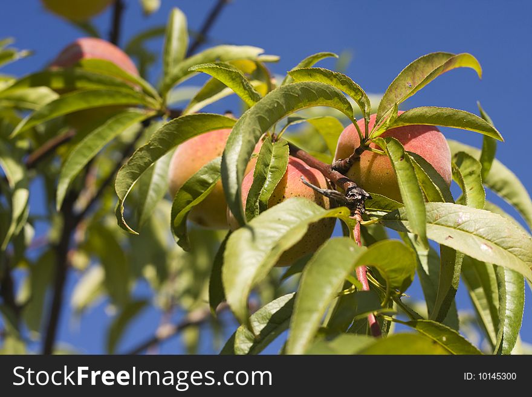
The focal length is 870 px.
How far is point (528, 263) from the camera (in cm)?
42.3
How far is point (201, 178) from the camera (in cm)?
48.2
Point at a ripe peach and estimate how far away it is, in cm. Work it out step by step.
Location: (381, 165)
Opposite edges: (334, 159), (449, 150)
Size in the image = √((449 - 334)² + (159 - 150)²) = 115 px
True size ≈ 6.4 cm
Distance = focal length · true size / size in the image = 870 · 6.4 / 115 = 48.4 cm
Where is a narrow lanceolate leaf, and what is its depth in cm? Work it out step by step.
Location: (81, 104)
Opposite edges: (11, 133), (147, 96)
Size in the image = √((147 - 11)² + (133 - 96)²) = 141 px
True size ≈ 9.9 cm
Distance = focal length · true size / size in the image = 870 · 9.9 / 141 = 61.1 cm
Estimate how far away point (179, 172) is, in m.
0.574
